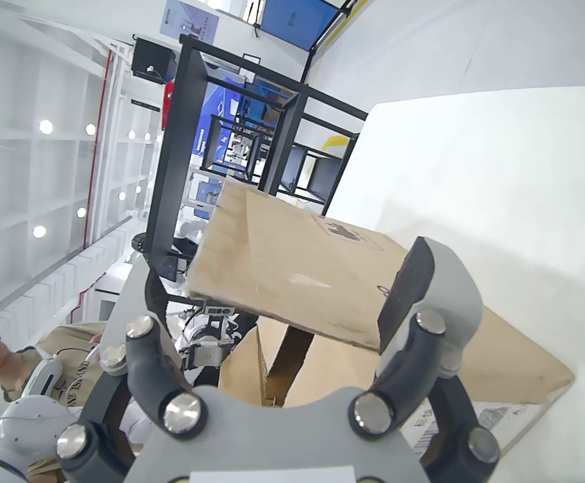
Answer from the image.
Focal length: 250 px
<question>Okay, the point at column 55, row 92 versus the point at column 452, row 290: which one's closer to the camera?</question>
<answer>The point at column 452, row 290.</answer>
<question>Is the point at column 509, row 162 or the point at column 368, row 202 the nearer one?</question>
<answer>The point at column 509, row 162.</answer>
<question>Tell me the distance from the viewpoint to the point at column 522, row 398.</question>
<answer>16.3 cm.</answer>
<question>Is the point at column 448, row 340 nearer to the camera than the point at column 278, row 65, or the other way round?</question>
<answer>The point at column 448, row 340.</answer>
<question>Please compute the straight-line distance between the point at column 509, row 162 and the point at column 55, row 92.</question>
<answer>493.9 cm.</answer>
